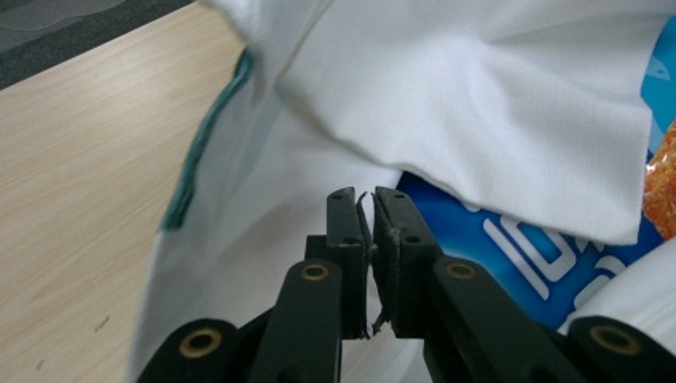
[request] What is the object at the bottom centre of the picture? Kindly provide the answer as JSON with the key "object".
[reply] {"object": "black two-fingered gripper"}
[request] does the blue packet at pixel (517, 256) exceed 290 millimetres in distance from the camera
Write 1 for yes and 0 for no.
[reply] 0
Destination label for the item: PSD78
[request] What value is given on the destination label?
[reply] PSD78
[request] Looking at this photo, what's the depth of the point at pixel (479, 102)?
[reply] About 162 millimetres
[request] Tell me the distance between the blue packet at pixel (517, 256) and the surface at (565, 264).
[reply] About 19 millimetres
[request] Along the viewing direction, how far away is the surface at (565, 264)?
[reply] About 139 millimetres
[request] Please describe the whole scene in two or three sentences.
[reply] A black two-fingered gripper with brass-coloured rings at its joints extends into view from the bottom. Beyond it, white fabric with a green strip along one edge lies on a pale wood-grain surface and partly covers a blue package with white lettering. A dark grey area is visible in the upper left corner.
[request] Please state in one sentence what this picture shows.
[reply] The picture shows a black gripper above white fabric that partly covers a blue printed package on a light wooden surface.
